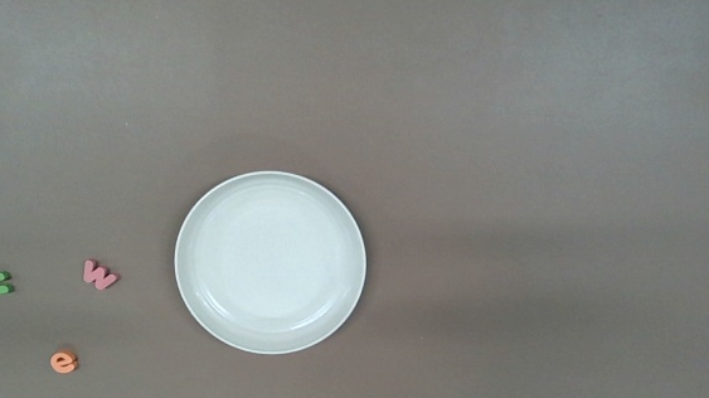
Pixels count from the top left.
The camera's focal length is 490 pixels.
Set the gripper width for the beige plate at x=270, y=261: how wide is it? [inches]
Approx. 7.8 in
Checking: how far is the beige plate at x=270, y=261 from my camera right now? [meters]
Approx. 0.524 m
